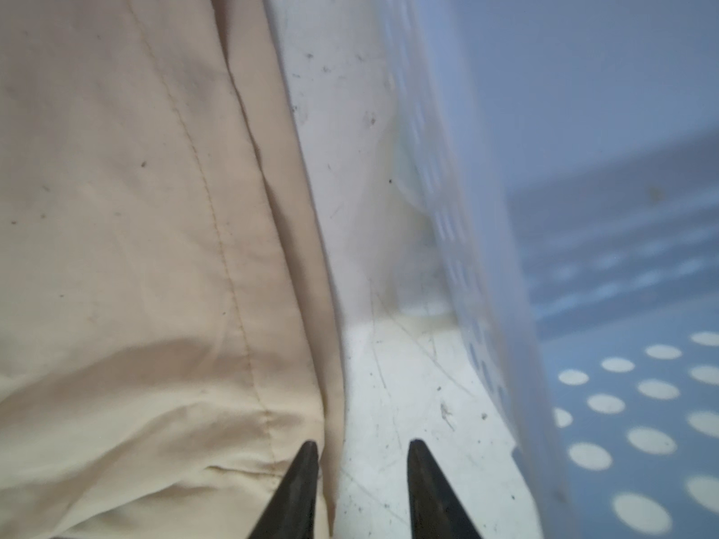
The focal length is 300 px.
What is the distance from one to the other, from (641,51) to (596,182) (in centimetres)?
4.3

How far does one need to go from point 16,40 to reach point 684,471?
24.6 cm

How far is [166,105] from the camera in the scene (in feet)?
0.40

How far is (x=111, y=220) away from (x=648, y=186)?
8.27 inches

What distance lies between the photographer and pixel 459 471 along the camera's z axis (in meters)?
0.13

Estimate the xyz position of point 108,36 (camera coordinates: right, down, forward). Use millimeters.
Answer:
(-95, -83, 121)

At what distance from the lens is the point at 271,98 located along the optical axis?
0.399 ft

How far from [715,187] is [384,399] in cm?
14.9

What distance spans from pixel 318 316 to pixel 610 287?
0.391ft

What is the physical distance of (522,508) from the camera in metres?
0.13

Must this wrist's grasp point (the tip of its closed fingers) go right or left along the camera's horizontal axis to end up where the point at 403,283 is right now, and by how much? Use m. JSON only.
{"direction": "right", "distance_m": 0.019}

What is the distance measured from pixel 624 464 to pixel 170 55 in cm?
18.9

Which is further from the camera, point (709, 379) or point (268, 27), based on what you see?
point (268, 27)

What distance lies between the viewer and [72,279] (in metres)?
0.12

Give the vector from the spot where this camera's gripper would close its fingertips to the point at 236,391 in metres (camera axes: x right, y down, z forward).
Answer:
(-0.053, -0.006, 0.036)

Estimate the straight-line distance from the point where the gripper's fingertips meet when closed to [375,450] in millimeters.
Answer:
50

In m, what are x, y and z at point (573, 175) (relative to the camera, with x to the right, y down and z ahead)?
(0.082, -0.033, 0.117)

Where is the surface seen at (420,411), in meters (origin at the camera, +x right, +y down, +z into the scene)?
(0.027, 0.060, 0.132)

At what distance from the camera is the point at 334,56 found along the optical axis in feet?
0.39

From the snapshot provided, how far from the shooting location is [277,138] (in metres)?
0.12

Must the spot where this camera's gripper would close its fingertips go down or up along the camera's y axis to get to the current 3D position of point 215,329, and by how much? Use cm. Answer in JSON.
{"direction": "up", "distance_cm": 3.1}

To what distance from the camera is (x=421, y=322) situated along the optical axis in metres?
0.13

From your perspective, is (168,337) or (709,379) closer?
(709,379)

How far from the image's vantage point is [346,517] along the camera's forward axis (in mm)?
140
